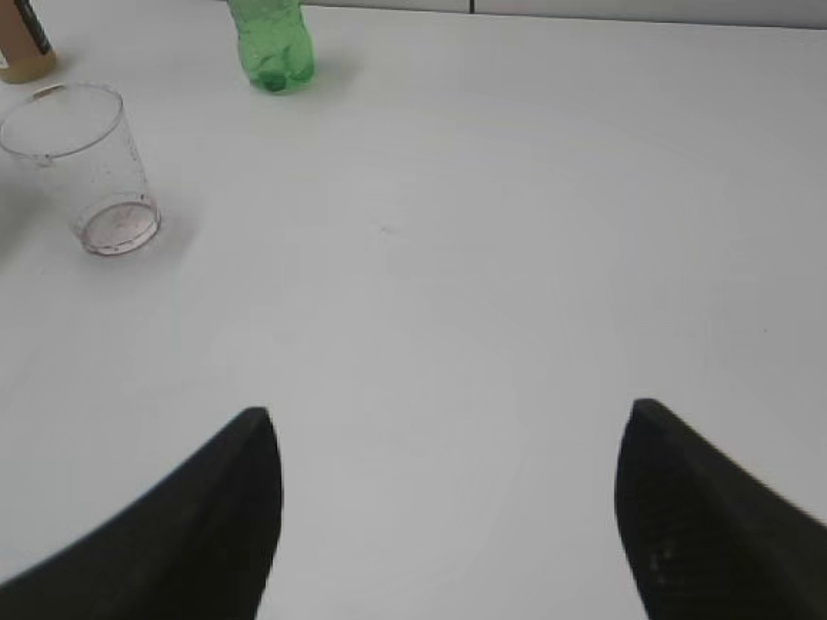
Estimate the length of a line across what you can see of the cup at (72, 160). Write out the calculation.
Real span: about 11.0 cm
Opposite edges: (47, 86), (105, 255)
Apparent span = sqrt((105 - 47)^2 + (255 - 86)^2) = 179 px
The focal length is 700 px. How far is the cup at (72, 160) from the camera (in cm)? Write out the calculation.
Depth = focal length * real span / apparent span = 700 * 11.0 / 179 = 43.0 cm
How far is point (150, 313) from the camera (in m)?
0.44
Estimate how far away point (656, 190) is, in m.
0.49
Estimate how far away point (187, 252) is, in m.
0.47
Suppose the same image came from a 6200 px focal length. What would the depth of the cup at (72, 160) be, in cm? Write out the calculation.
Depth = focal length * real span / apparent span = 6200 * 11.0 / 179 = 381.0 cm
